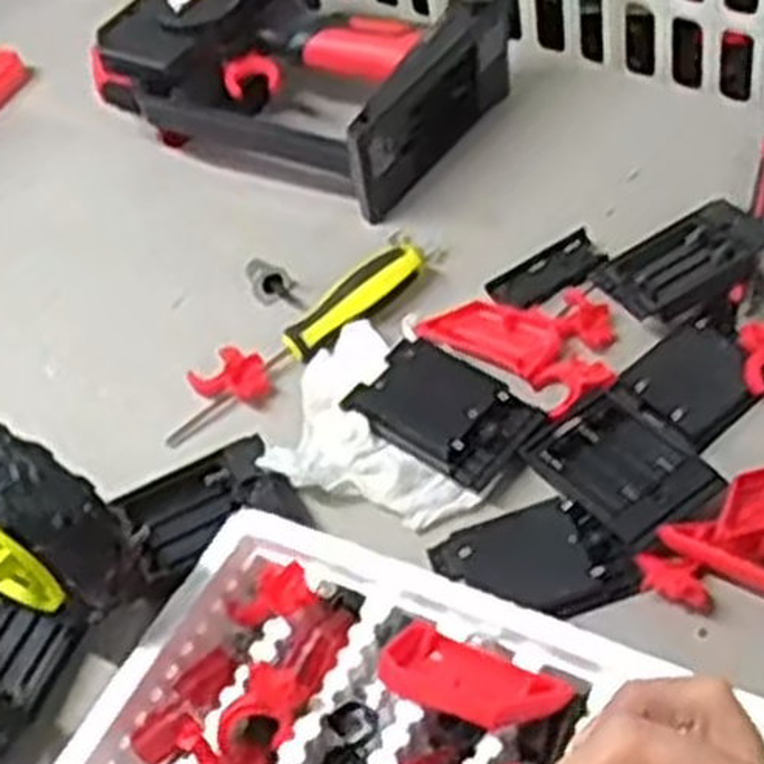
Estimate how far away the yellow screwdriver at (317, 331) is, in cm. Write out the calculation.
Edges: (174, 430), (433, 268)
Physical span across the view ≈ 15.0 cm
Apparent span = √((433 − 174)² + (430 − 268)²) = 305 px
Focal length ≈ 1240 px
Distance = focal length × physical span ÷ apparent span = 1240 × 15.0 ÷ 305 = 61.0 cm
